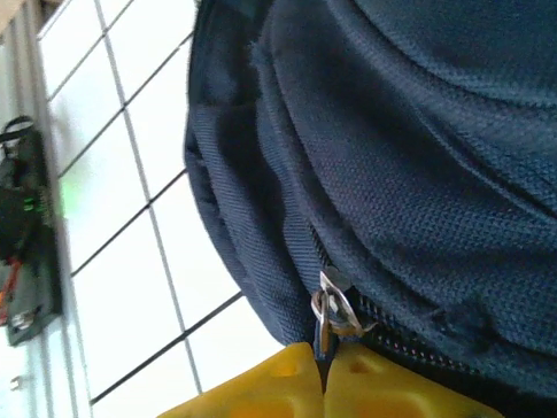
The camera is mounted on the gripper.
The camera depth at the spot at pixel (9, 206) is 39.0 cm.
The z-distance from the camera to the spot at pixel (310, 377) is 7.5 cm.
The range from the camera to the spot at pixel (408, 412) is 7.0 cm.
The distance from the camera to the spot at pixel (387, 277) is 8.6 cm.
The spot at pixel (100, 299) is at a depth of 34.0 cm.
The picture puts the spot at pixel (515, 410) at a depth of 8.3 cm.
